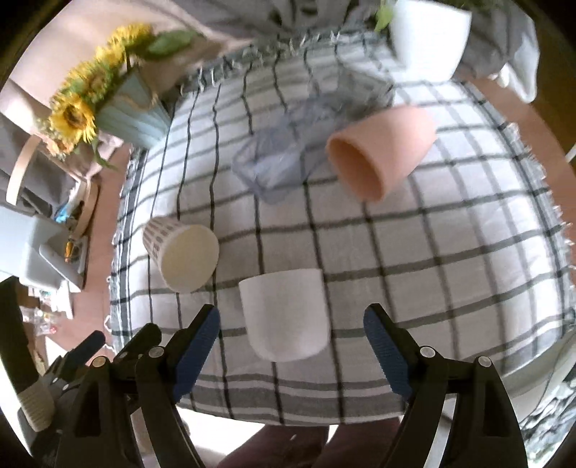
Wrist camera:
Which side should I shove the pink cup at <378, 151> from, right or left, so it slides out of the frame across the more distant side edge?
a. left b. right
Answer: b
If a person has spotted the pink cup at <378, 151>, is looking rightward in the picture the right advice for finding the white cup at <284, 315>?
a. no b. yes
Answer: a
